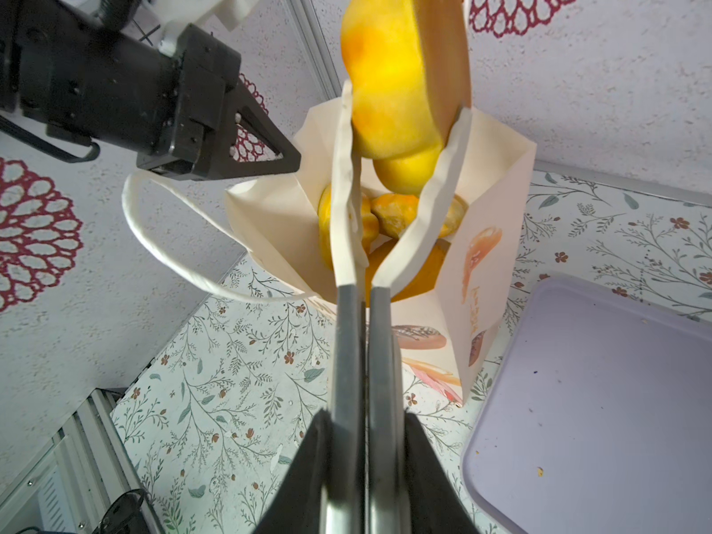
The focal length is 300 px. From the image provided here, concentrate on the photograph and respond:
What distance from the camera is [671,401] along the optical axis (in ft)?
0.956

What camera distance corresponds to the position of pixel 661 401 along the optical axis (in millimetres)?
294

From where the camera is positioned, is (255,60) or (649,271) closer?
(649,271)

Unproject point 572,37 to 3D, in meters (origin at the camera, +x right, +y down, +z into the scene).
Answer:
(0.280, -0.278, 0.370)

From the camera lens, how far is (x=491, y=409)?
340mm

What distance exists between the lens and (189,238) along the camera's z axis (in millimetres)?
595

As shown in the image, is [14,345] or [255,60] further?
[255,60]

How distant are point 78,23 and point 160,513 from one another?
20.20 inches

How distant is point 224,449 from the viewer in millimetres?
429

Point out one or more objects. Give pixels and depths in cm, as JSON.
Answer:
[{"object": "flat lilac tray", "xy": [636, 394], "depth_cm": 30.3}]

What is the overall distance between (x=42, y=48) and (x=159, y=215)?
45.9 cm

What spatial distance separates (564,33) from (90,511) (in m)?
0.894

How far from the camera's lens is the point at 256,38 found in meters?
0.552

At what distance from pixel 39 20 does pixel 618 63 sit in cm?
54.0

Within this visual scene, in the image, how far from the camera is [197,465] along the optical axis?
431mm

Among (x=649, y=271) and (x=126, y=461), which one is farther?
(x=126, y=461)

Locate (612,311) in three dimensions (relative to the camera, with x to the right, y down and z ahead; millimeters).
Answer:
(307, 49, 347)

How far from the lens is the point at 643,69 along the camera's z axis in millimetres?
349
